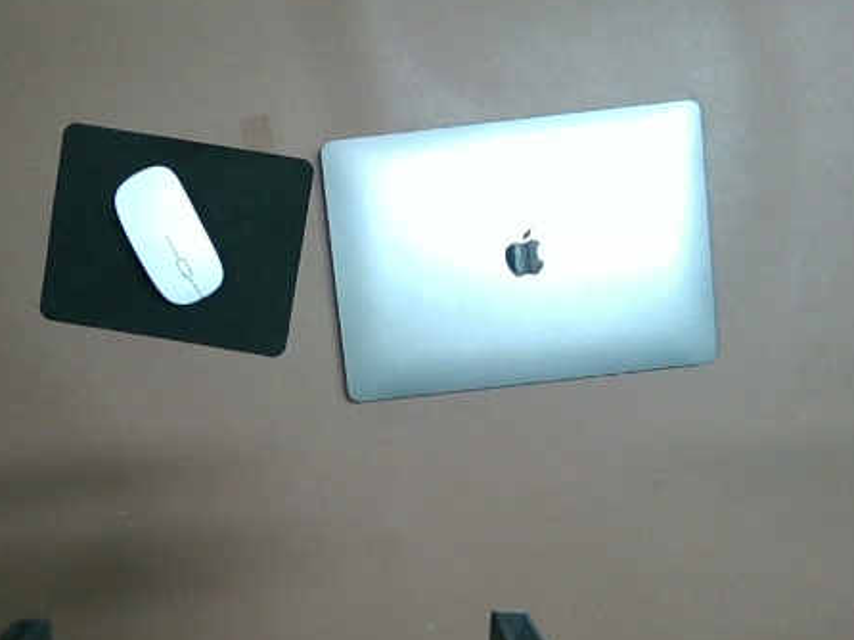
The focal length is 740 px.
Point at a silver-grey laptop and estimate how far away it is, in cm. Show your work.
Pixel: (521, 251)
Opposite edges: (333, 273), (706, 230)
Apparent span = √((706 − 333)² + (273 − 230)²) = 375 px
Physical span ≈ 30.1 cm
Depth = focal length × physical span ÷ apparent span = 740 × 30.1 ÷ 375 = 59.4 cm
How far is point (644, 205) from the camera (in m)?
0.591
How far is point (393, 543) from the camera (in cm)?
62.4
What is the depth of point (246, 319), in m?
0.610
